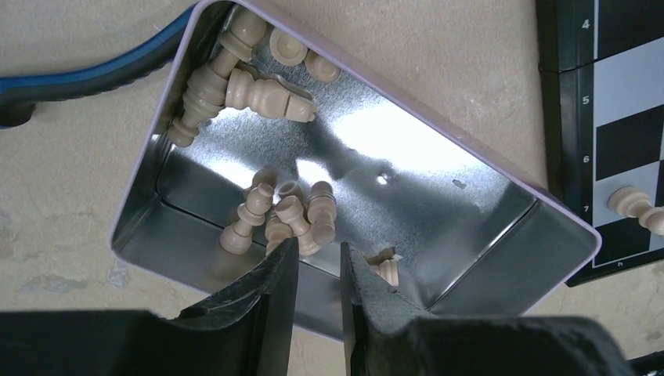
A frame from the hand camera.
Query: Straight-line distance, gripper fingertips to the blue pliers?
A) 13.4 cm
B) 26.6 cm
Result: A)
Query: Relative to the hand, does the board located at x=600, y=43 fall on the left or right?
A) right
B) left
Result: A)
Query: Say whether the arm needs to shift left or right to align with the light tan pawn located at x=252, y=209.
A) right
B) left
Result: B)
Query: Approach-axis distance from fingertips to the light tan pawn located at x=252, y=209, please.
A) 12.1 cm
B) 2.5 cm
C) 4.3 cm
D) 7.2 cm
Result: B)
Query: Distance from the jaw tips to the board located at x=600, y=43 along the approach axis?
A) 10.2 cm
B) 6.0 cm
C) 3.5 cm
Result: B)
